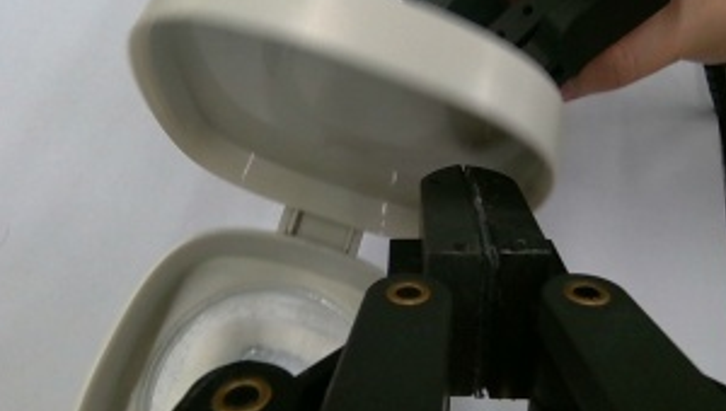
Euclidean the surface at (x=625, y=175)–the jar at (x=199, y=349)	25.1 centimetres.
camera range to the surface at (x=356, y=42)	7.7 centimetres.
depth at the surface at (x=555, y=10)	13.9 centimetres.
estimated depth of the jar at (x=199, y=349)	14.5 centimetres.
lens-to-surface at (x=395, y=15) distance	7.7 centimetres.
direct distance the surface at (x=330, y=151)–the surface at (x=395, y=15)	5.6 centimetres.
